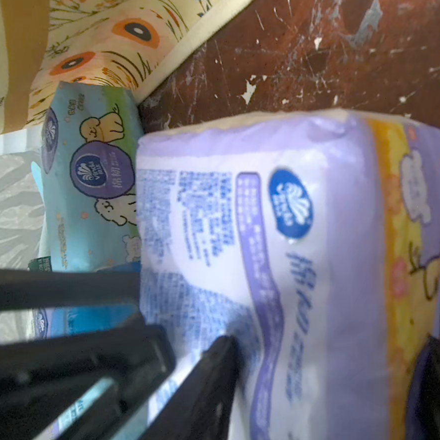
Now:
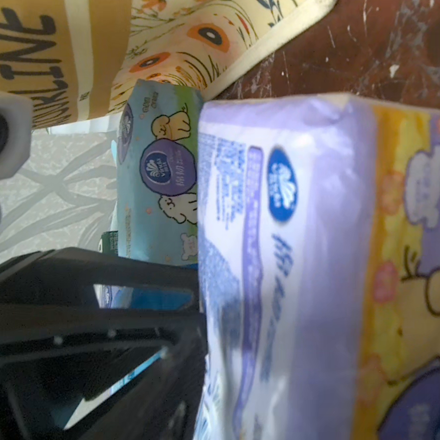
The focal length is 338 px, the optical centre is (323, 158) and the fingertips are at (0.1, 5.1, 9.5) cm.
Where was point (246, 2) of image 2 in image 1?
out of view
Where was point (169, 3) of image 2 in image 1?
out of view
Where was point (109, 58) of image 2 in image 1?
[25, 58]
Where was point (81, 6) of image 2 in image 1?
out of view
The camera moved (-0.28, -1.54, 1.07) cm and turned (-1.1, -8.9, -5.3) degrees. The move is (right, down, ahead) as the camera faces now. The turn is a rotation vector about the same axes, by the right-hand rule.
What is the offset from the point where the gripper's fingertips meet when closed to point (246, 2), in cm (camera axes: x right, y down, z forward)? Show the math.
In image 1: out of view, so can't triangulate
Depth ≈ 19.9 cm
Right of the camera ≈ -4.5 cm
Down from the camera ≈ -8.6 cm
From the fingertips = (right, down, depth) - fingertips = (-4.5, -8.6, 19.9) - (0.1, 5.1, 9.5) = (-4.6, -13.7, 10.4) cm
Between the fingers? no
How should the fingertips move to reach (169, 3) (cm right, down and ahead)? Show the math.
In image 1: out of view, so can't triangulate
Depth ≈ 17.4 cm
Right of the camera ≈ -7.9 cm
Down from the camera ≈ -7.4 cm
From the fingertips = (right, down, depth) - fingertips = (-7.9, -7.4, 17.4) - (0.1, 5.1, 9.5) = (-8.0, -12.5, 7.9) cm
Between the fingers? no
